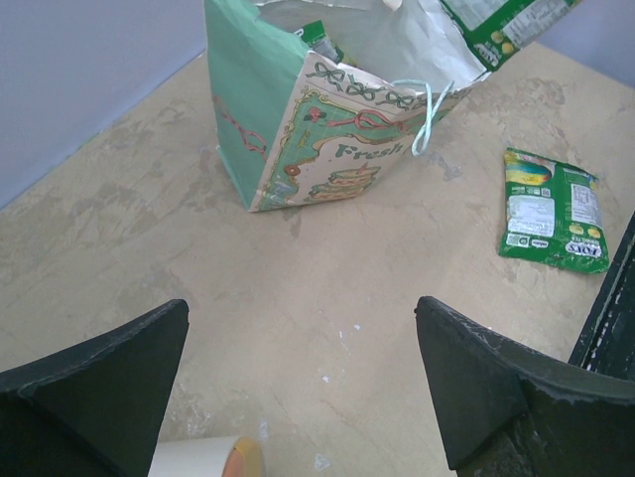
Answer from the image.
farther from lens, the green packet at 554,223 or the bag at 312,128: the green packet
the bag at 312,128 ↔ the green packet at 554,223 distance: 14.1 in
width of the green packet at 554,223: 4.8 in
